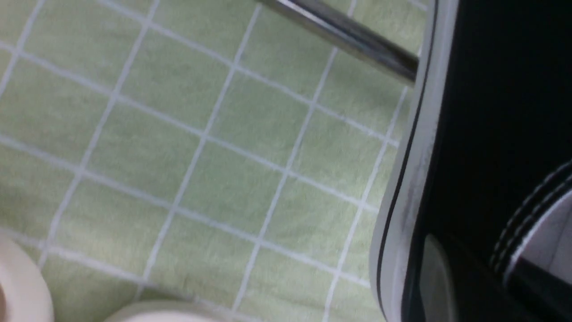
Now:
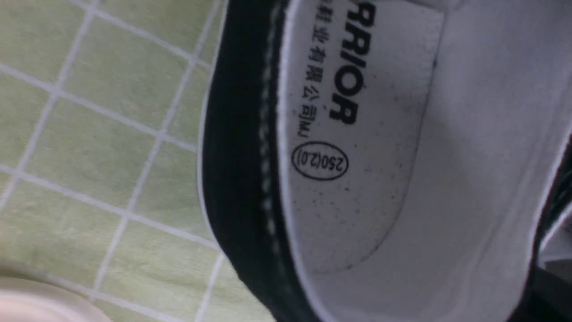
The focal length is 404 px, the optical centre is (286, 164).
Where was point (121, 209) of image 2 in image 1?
[254, 237]
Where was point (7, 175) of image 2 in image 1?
[166, 209]
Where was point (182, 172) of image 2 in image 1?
[304, 205]
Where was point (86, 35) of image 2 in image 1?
[229, 88]
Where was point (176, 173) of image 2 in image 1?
[300, 205]
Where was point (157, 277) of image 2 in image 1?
[284, 298]
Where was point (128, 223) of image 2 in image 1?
[260, 249]
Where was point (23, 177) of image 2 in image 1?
[178, 210]
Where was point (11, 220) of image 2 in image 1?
[168, 247]
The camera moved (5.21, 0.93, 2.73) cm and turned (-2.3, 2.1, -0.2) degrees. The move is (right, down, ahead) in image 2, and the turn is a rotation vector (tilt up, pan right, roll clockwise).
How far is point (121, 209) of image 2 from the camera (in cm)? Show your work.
Same point in image 1: (254, 237)
Lens distortion: small
Without the rotation = (254, 237) rotated by (2.3, -2.1, 0.2) degrees = (239, 220)
Disparity in x = 239 - 121 = 118 px
Pixels from centre = 239 - 286 = -47 px
Depth = (focal length · move right - pixels from centre · move ahead) / disparity = (404 · 5.21 - (-47) · 2.73) / 118 = (2104.84 - (-128.31)) / 118 = 2233.15 / 118 = 18.9 cm
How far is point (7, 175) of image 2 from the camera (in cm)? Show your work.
Same point in image 1: (166, 209)
Lens distortion: small
Without the rotation = (166, 209) rotated by (2.3, -2.1, 0.2) degrees = (150, 193)
Disparity in x = 150 - 7 = 143 px
Pixels from centre = 150 - 286 = -136 px
Depth = (focal length · move right - pixels from centre · move ahead) / disparity = (404 · 5.21 - (-136) · 2.73) / 143 = (2104.84 - (-371.28)) / 143 = 2476.12 / 143 = 17.3 cm
